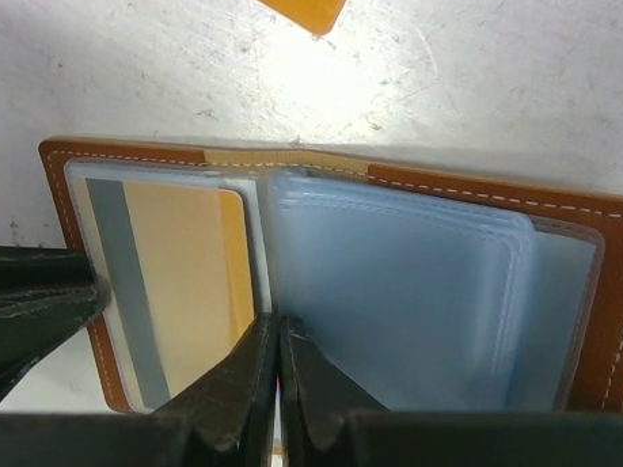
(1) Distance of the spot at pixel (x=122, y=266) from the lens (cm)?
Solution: 15.8
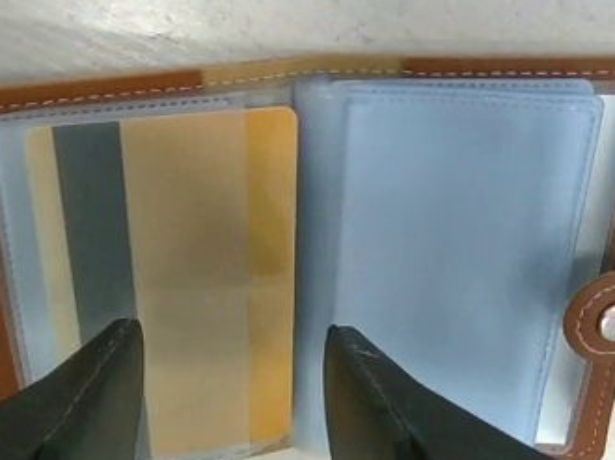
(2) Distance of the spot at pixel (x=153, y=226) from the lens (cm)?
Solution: 15.0
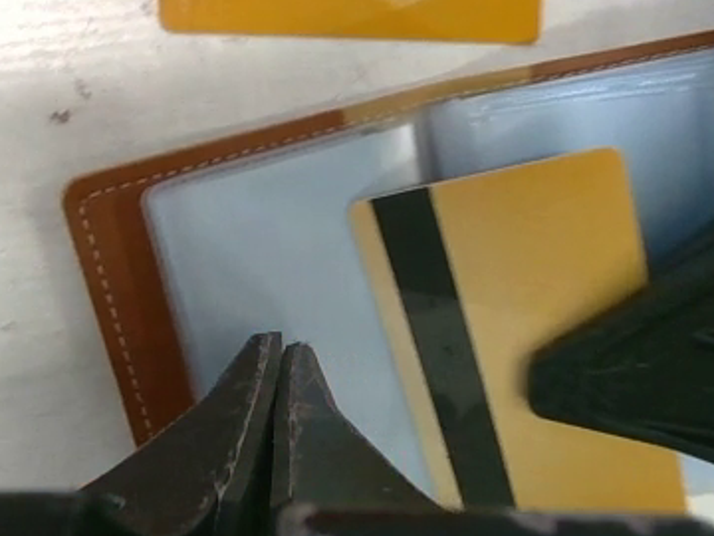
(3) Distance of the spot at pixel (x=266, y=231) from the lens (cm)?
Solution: 15.8
